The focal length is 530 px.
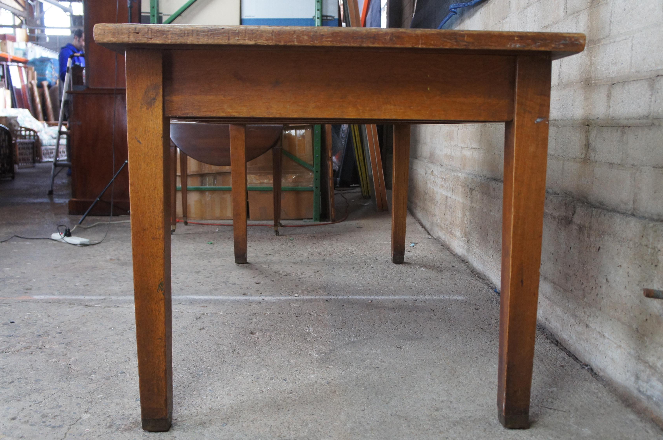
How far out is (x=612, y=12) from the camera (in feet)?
4.33

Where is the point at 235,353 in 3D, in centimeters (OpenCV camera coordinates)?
(-26, 36, 145)

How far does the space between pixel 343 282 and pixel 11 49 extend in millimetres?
16402

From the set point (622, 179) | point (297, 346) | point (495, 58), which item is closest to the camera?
point (495, 58)

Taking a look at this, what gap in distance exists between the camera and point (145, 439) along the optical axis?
3.38ft

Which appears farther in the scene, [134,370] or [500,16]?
[500,16]

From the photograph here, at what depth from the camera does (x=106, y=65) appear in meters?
3.86

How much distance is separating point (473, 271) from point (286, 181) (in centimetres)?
184

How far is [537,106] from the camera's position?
3.32ft

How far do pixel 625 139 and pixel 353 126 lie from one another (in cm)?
371

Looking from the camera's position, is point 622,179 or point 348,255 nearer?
point 622,179

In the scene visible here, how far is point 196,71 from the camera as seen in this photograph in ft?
3.29

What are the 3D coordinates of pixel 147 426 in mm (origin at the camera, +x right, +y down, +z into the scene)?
(-367, 411, 1062)

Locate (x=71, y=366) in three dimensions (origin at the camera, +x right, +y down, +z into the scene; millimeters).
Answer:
(-657, 370, 1350)

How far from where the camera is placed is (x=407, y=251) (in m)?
2.70

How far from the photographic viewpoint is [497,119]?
1033mm

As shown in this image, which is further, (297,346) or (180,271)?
(180,271)

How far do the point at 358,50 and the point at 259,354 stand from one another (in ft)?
2.80

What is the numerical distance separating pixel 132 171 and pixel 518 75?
0.75 metres

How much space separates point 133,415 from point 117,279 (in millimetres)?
1178

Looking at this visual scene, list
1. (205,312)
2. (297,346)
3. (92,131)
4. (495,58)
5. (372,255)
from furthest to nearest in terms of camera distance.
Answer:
1. (92,131)
2. (372,255)
3. (205,312)
4. (297,346)
5. (495,58)

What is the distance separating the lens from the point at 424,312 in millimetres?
1790

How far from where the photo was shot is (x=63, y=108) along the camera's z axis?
5.96m
